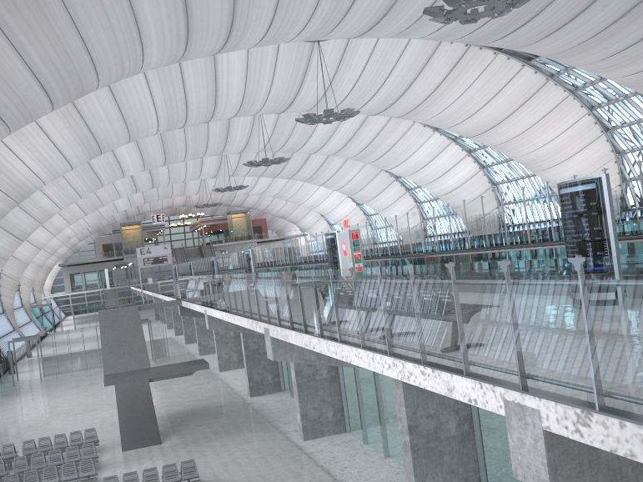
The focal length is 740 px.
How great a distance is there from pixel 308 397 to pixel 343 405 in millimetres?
1256

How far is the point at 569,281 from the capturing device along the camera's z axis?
510 cm

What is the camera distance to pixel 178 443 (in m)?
27.3

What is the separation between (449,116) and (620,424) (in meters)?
52.5

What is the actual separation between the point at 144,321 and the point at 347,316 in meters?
45.0

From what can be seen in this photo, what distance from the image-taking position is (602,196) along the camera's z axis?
398 inches

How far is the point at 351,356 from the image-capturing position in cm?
1011

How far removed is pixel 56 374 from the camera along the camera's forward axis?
51065 millimetres

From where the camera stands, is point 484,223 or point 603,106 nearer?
point 484,223

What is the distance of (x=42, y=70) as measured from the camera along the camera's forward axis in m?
28.2

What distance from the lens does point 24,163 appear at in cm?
4446

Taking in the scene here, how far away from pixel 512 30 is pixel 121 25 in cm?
1985

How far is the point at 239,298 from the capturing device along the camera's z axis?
59.5 ft

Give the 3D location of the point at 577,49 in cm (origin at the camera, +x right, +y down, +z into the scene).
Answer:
(1375, -1028, 3946)

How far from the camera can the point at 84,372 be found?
51.6 meters

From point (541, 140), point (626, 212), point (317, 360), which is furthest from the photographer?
point (541, 140)

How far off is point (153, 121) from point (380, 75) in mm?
15404

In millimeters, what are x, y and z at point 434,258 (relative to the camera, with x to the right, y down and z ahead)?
(2789, 423, 18268)

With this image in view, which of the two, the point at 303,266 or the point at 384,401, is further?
the point at 303,266

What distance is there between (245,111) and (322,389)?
1205 inches

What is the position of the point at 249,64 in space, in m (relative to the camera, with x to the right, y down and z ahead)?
(-4.45, -10.97, 46.00)

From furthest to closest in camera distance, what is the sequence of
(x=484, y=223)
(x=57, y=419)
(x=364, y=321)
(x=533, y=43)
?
1. (x=533, y=43)
2. (x=57, y=419)
3. (x=484, y=223)
4. (x=364, y=321)

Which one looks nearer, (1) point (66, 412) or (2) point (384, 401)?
(2) point (384, 401)
